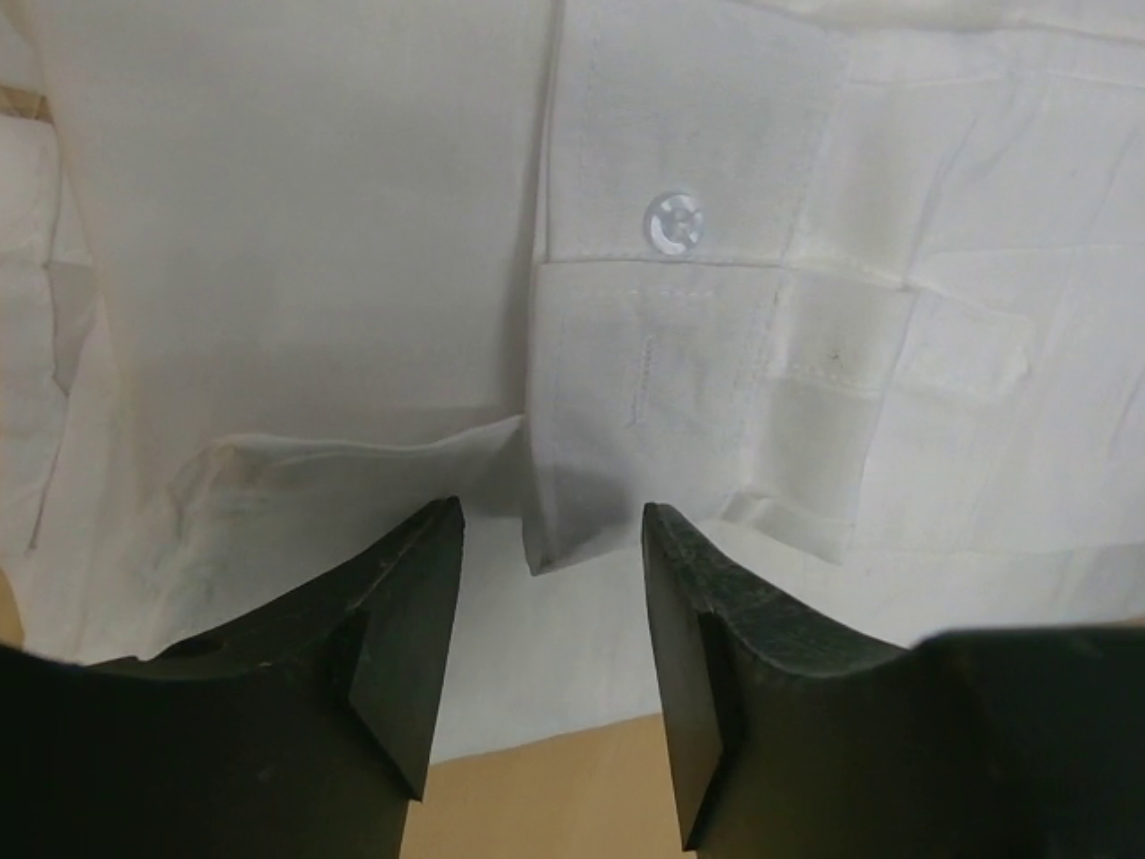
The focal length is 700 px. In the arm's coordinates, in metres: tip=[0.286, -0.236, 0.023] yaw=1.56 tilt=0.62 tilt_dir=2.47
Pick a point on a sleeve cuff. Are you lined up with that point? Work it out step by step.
Sleeve cuff: at (644, 412)
Going straight down, the gripper lands at: (547, 512)
Offset right in the picture: about 0.022 m
Offset up in the picture: about 0.020 m
Picture right, in the arm's axes = (cos(yaw), sin(yaw)) = (cos(1.56), sin(1.56)) = (0.011, 1.000)
Picture up, in the arm's axes = (-sin(yaw), cos(yaw)) = (-1.000, 0.011)
Move = offset right * picture right + offset up * picture up = 0.022 * (0.011, 1.000) + 0.020 * (-1.000, 0.011) = (-0.020, 0.022) m
Goal = tip + move = (0.286, -0.236) + (-0.020, 0.022) = (0.266, -0.214) m
Distance to move = sqrt((-0.020)^2 + 0.022^2) = 0.030 m
Lined up (within 0.02 m)? 0.030 >= 0.02, so no
